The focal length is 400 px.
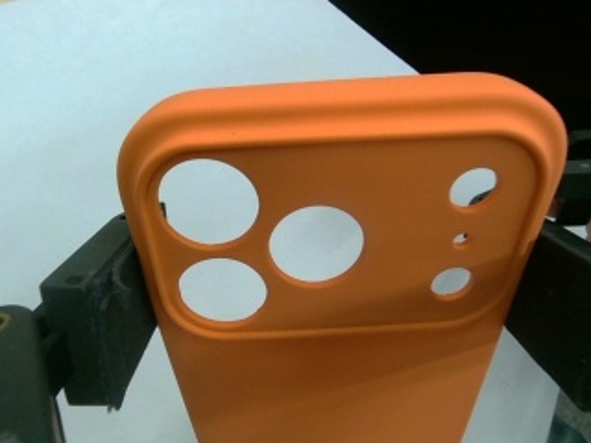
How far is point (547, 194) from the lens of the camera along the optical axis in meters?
0.073

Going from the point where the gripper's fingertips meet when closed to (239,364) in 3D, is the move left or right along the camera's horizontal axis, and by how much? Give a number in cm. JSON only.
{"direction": "left", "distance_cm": 1.9}

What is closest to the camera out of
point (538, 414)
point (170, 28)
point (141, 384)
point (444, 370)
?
point (444, 370)

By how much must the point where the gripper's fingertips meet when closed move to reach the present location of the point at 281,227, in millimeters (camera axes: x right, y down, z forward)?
(-16, 3, 170)

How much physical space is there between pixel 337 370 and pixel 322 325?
1.4 centimetres

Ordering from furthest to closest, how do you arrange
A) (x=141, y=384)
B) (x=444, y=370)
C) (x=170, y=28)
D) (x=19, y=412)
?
(x=170, y=28) > (x=141, y=384) > (x=444, y=370) > (x=19, y=412)

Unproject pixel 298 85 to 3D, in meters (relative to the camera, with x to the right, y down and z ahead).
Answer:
(0.000, -0.023, 0.067)

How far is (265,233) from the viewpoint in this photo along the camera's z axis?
0.076 metres

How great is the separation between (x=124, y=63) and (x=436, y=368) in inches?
12.46

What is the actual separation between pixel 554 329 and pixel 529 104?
0.043 metres

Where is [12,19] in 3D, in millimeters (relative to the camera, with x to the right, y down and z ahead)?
(-214, -152, 293)

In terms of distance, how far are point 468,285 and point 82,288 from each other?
0.240 ft

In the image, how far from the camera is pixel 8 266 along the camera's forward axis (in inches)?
8.16

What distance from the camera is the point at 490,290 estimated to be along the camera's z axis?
84 millimetres

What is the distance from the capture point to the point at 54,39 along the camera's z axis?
11.70 inches

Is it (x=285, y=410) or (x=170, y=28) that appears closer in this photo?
(x=285, y=410)

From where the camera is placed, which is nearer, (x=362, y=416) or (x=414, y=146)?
(x=414, y=146)

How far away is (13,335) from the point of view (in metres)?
0.060

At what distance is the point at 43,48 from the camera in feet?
0.950

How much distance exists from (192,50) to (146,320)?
31.7cm

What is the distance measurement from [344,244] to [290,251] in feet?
0.142

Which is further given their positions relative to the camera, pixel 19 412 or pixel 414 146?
pixel 414 146

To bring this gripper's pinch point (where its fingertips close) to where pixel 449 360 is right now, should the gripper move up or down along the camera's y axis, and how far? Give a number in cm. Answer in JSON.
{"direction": "down", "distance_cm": 3.0}

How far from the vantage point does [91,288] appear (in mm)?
65

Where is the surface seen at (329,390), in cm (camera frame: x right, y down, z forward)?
(0.8, 4.1, 9.6)

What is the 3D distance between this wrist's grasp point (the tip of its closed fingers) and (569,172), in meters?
0.171

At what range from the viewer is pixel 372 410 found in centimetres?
10.1
